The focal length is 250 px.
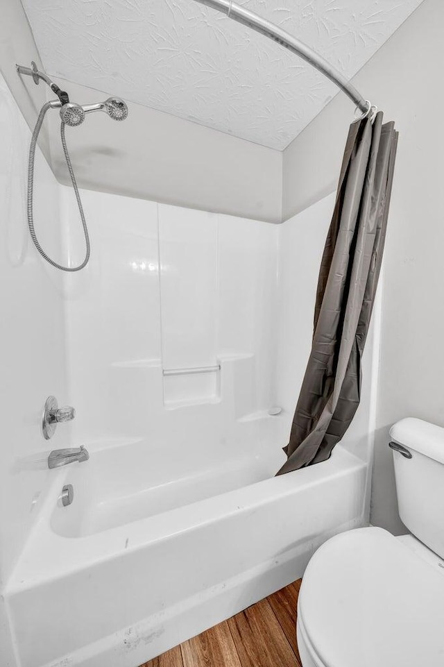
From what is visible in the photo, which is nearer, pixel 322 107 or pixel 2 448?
pixel 2 448

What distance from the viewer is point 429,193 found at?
893mm

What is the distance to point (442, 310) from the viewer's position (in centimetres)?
87

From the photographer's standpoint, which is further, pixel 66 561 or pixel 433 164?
pixel 433 164

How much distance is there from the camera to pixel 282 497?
2.80 feet

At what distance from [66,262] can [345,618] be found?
1612 mm

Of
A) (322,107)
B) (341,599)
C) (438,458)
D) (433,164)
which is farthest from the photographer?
(322,107)

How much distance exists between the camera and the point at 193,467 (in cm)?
148

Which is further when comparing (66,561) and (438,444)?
(438,444)

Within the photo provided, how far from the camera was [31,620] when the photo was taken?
603mm

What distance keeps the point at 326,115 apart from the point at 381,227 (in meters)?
0.88

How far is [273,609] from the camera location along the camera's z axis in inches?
36.4

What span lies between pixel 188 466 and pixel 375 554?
1.01 meters

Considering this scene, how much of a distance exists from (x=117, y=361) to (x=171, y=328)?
344 mm

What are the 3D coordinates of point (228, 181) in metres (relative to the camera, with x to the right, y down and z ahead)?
(0.04, -0.98, 1.58)

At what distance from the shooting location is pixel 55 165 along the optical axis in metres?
1.24

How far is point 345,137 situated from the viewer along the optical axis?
1235 mm

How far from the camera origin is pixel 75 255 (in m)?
1.24

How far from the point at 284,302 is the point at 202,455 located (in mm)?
1095

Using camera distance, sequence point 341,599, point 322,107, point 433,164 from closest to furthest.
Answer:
point 341,599
point 433,164
point 322,107

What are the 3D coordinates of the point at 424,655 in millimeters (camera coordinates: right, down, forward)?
(413, 655, 500)

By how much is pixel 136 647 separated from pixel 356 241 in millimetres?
1499

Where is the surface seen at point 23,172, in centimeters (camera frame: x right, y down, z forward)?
(-64, -52, 79)
